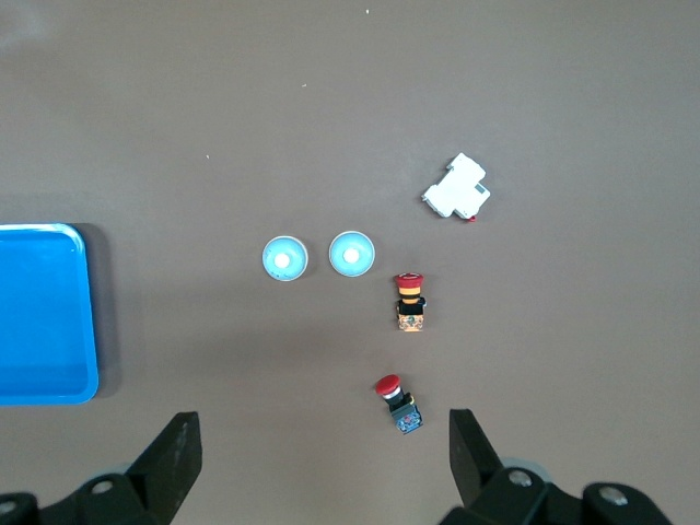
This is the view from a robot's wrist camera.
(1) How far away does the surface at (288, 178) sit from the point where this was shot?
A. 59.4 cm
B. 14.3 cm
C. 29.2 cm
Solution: A
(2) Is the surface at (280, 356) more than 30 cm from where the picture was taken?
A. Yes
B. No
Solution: A
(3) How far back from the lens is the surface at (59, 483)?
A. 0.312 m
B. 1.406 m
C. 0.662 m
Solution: C
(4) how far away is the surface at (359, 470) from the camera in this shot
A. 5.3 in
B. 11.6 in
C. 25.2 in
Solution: C
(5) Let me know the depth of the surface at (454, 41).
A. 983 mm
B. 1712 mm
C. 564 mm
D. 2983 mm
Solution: C
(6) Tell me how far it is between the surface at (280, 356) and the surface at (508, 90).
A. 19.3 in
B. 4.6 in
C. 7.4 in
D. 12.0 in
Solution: A
